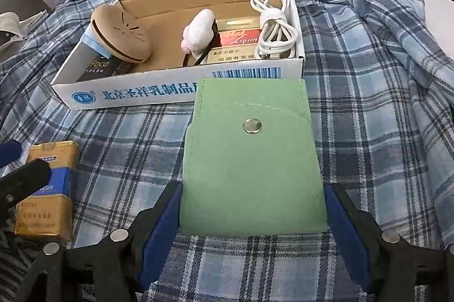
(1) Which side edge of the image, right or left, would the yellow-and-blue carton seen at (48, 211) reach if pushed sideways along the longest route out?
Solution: right
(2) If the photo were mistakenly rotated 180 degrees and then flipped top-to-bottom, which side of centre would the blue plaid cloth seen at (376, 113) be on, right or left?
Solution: left
